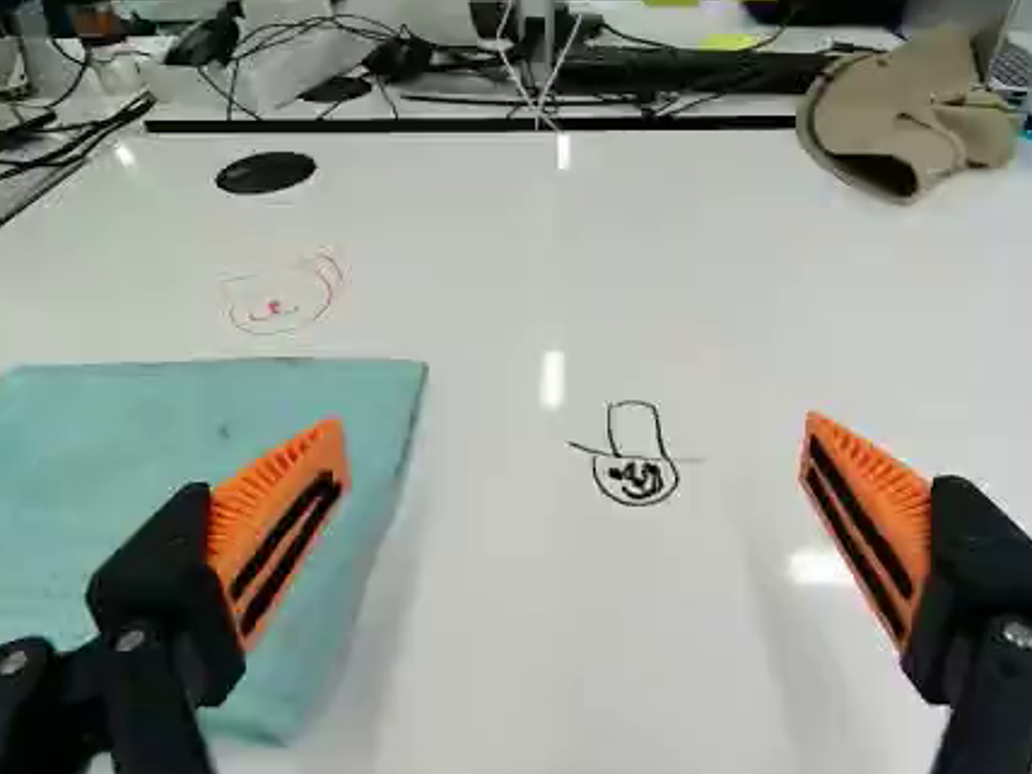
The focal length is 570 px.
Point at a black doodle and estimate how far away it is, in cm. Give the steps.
Position in the image: (635, 473)
Endpoints: (592, 466), (663, 442)
Size in pixels = √((663 − 592)² + (466 − 442)²) = 75 px
Physical size ≈ 4.0 cm
Distance from the camera = focal length × physical size ÷ size in pixels = 570 × 4.0 ÷ 75 = 30.4 cm
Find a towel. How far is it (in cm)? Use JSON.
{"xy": [37, 505], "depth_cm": 25.7}
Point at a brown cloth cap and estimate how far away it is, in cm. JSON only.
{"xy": [910, 116], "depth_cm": 59.4}
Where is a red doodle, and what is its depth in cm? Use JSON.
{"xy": [283, 297], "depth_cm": 39.6}
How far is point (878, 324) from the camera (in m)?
0.383
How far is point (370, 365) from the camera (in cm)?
33.1
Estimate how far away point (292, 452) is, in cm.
15.3
